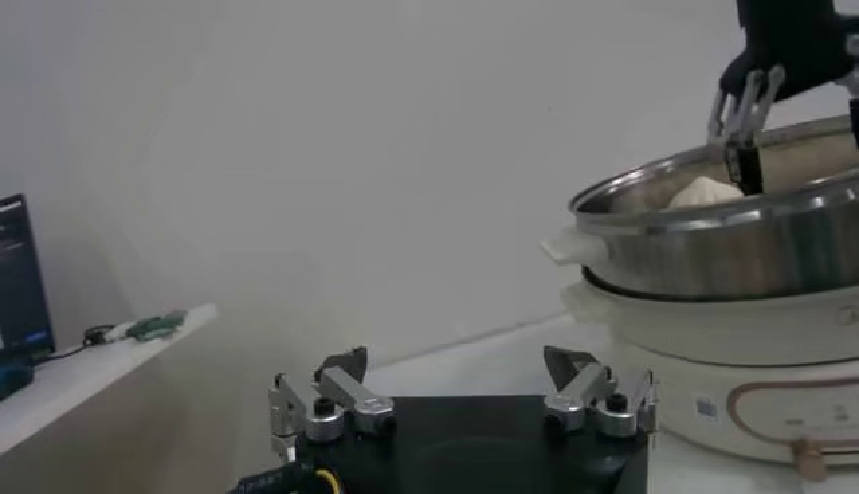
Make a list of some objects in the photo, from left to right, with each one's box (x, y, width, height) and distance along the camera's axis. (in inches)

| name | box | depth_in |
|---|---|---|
| black computer monitor | [0, 195, 55, 169] | 26.4 |
| white electric steamer pot | [542, 117, 317, 347] | 12.4 |

